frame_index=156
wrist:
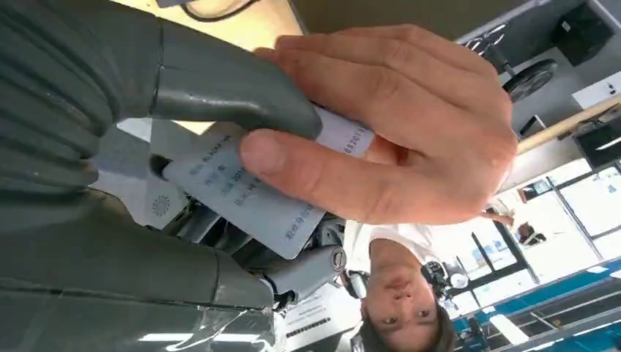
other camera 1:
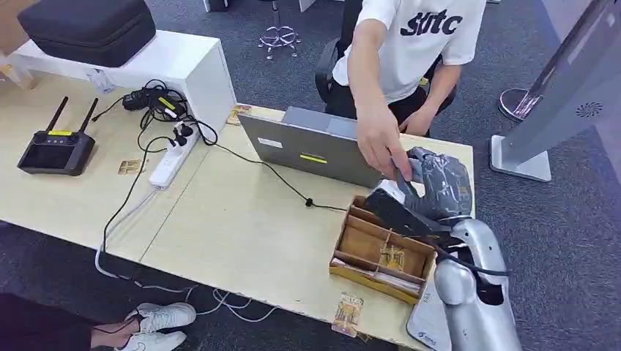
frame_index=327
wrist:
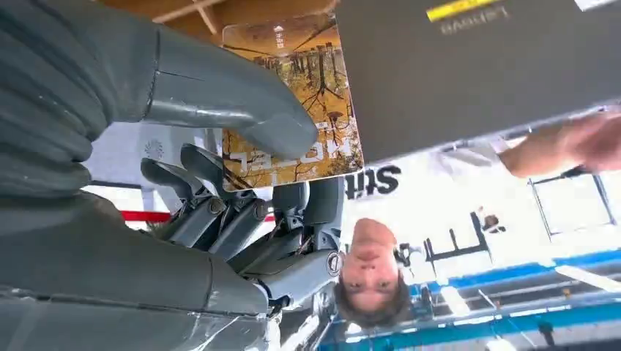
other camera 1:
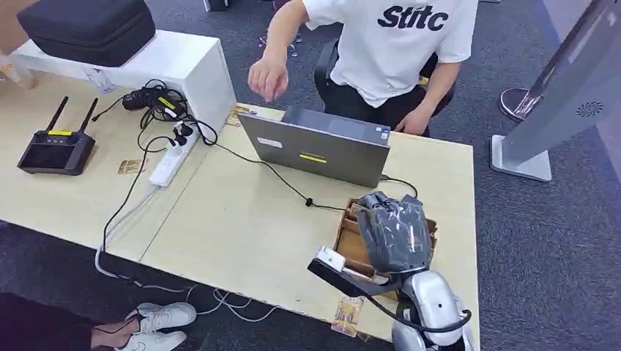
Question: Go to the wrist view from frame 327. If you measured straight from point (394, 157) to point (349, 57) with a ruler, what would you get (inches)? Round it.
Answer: 5 inches

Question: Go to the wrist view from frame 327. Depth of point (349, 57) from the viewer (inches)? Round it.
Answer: 12 inches

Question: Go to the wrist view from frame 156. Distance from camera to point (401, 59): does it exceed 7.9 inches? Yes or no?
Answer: no

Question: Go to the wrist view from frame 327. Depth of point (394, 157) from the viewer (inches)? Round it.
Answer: 11 inches

